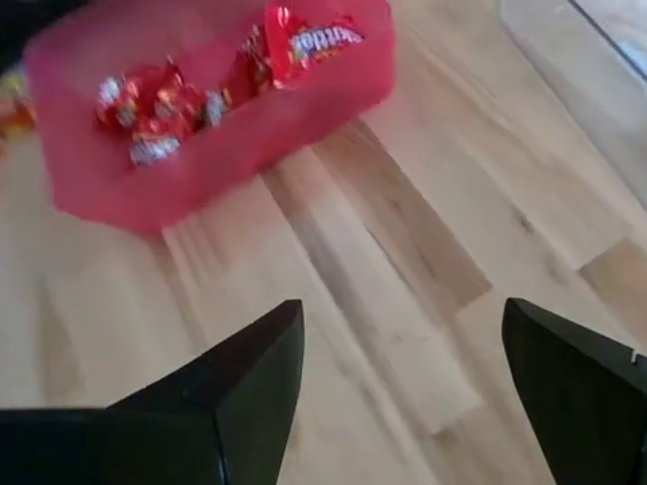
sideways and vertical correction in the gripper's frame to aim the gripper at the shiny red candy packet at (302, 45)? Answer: left: 6.3 centimetres / up: 8.0 centimetres
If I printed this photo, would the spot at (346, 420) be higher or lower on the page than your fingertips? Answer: lower
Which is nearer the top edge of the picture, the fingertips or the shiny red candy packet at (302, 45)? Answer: the shiny red candy packet at (302, 45)
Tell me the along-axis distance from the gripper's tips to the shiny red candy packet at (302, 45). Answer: 26.8 centimetres
